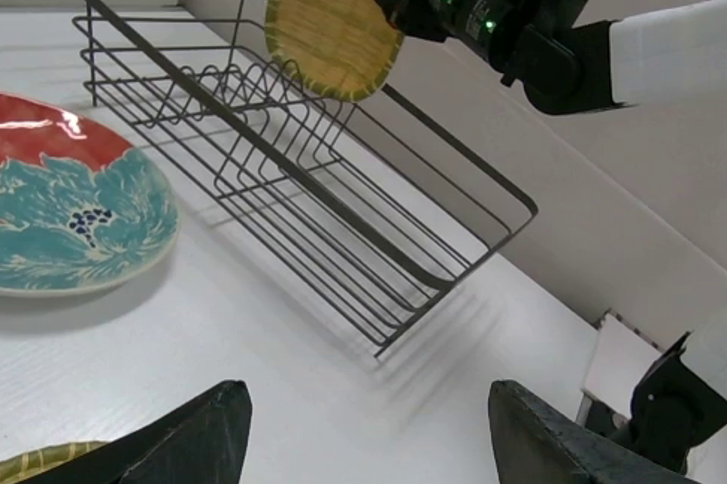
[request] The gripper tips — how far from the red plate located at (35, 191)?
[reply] 390 millimetres
